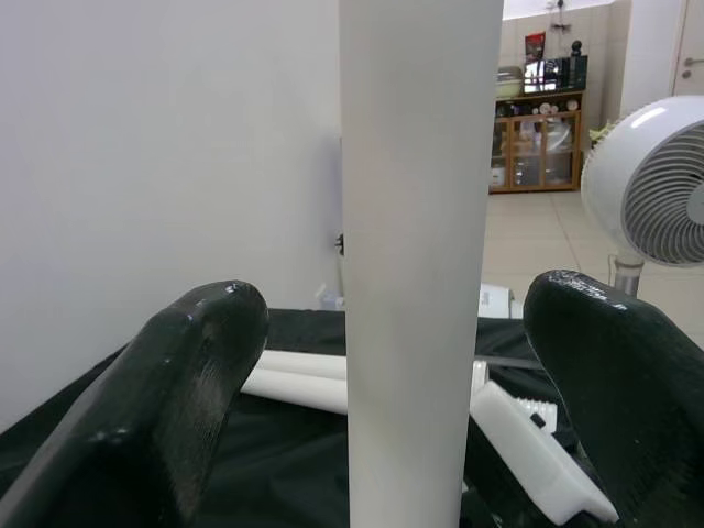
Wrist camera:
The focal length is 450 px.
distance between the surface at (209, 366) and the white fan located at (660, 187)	690 millimetres.
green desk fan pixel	Not visible.
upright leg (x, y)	(413, 220)
